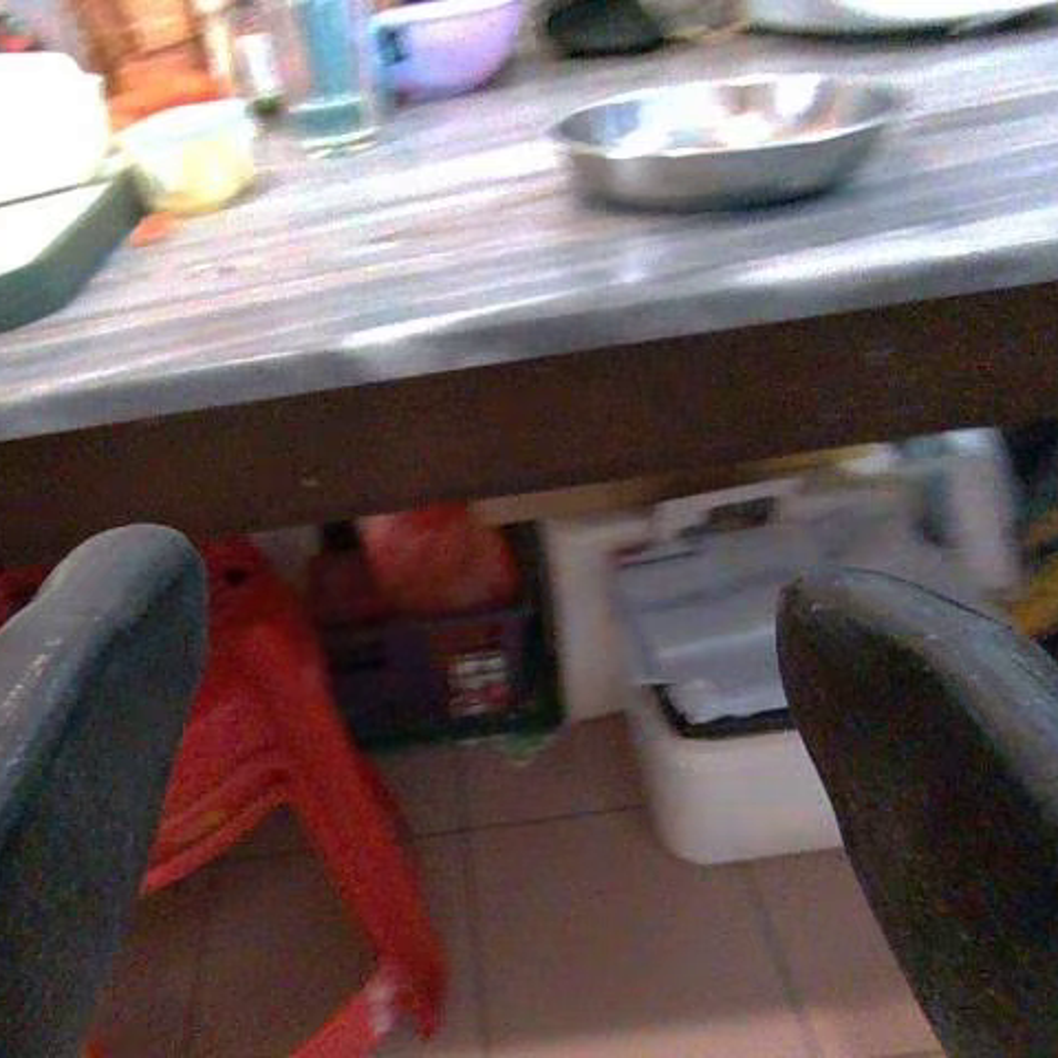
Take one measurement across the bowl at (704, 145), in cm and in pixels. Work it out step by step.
Physical span ≈ 12.4 cm
Edges: (567, 157), (881, 130)
Apparent span = sqrt((881 - 567)^2 + (157 - 130)^2) = 315 px
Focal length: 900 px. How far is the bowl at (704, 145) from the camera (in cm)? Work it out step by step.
Depth = focal length * physical span / apparent span = 900 * 12.4 / 315 = 35.4 cm
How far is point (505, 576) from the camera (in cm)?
100.5
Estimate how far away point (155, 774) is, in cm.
8.4
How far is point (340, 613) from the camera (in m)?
1.006
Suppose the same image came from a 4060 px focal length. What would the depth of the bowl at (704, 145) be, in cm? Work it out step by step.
Depth = focal length * physical span / apparent span = 4060 * 12.4 / 315 = 159.8 cm
